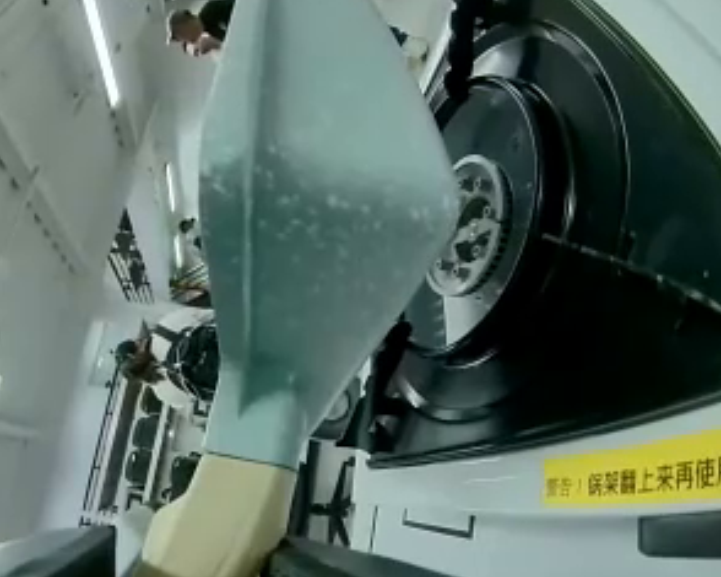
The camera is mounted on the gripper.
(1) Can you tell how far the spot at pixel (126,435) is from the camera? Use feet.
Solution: 9ft
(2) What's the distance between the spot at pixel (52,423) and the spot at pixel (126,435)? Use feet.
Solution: 4ft
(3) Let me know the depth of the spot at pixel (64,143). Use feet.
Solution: 9ft
